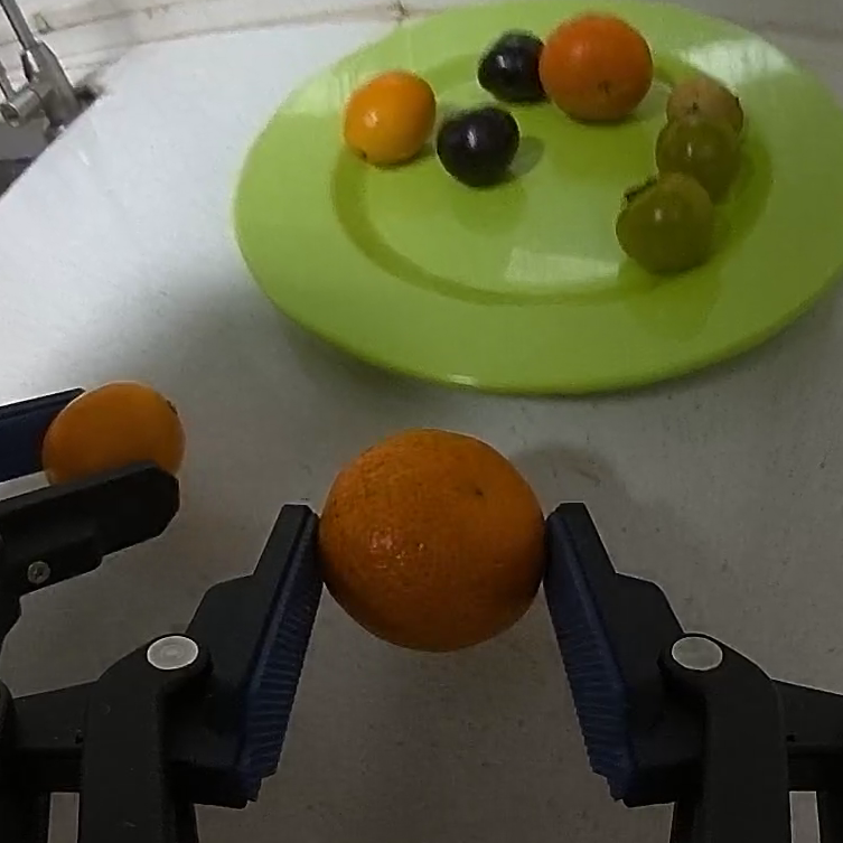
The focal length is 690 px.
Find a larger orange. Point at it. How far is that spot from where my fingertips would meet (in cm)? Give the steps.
Where the fingertips would meet: pixel (437, 526), depth ≈ 12.9 cm
Larger orange: pixel (433, 539), depth ≈ 10.4 cm
Forward = object depth - fingertip depth = 10.4 - 12.9 = -2.5 cm
Right of the fingertips ≈ -0.1 cm
Down from the fingertips ≈ -0.5 cm
Distance = √(forward² + right² + down²) = √((-2.5)² + (-0.1)² + (-0.5)²) = 2.6 cm
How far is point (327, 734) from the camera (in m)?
0.131
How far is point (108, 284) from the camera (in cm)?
24.7
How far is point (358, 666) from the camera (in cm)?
14.1
